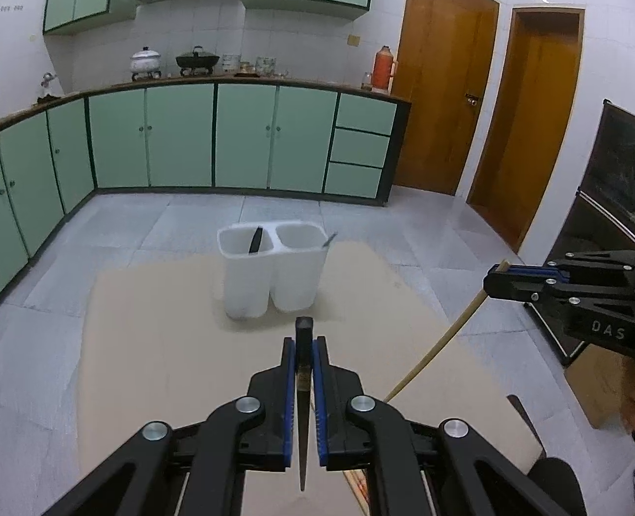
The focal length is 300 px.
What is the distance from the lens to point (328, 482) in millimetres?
260

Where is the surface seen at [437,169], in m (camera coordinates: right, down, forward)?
(1.115, -0.826, 2.560)

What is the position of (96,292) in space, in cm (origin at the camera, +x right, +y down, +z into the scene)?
(-37.8, 5.7, 41.5)

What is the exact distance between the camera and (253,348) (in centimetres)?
39.8

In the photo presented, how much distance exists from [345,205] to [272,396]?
2.040m

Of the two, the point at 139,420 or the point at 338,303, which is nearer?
the point at 139,420

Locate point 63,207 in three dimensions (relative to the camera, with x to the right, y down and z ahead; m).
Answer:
(-1.570, -0.330, 1.357)

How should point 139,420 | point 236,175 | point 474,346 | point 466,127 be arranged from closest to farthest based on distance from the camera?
point 139,420, point 474,346, point 236,175, point 466,127

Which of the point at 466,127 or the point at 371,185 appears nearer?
the point at 371,185

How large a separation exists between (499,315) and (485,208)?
63.80 inches

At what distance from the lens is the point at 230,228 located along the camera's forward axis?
41.1cm

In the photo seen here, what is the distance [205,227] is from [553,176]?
2.304 metres

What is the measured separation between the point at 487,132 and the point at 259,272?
2694 mm

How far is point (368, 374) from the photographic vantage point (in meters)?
0.392

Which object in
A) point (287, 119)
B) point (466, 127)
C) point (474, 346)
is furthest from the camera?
point (466, 127)

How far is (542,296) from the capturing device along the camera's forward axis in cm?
14.3

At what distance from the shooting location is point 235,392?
337mm

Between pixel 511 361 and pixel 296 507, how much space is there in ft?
4.106

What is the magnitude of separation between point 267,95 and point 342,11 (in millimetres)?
855

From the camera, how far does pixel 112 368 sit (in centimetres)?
31.6

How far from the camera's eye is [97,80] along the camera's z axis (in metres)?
1.681

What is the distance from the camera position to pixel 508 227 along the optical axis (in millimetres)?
2265

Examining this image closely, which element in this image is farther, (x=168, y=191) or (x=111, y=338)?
(x=168, y=191)
